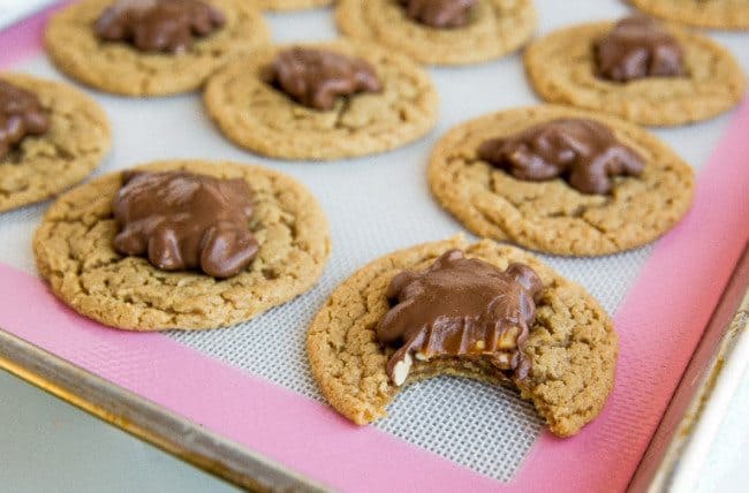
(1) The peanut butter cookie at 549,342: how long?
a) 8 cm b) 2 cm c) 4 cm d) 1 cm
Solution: a) 8 cm
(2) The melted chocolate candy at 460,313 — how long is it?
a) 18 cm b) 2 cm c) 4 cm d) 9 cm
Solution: c) 4 cm
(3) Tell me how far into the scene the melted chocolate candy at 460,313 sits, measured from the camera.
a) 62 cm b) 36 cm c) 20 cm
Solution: b) 36 cm
